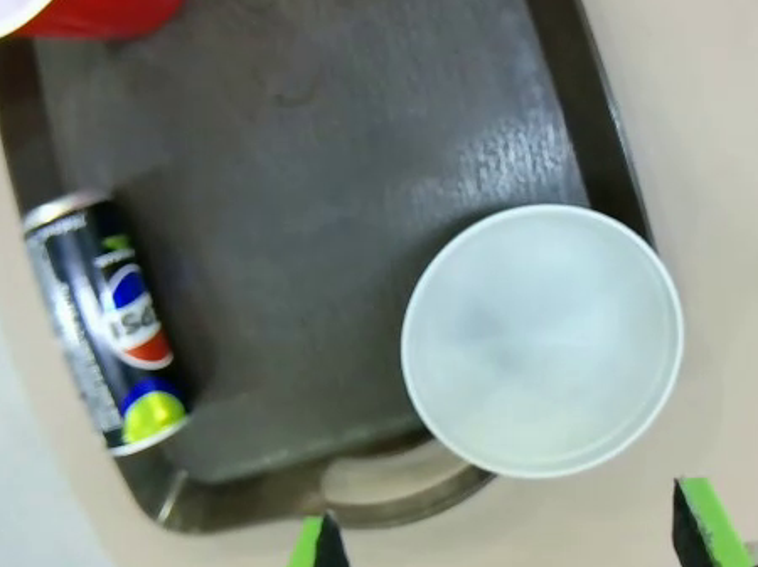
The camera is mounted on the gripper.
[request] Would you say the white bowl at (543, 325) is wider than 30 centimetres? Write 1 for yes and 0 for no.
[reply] 0
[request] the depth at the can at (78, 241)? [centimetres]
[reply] 23.8
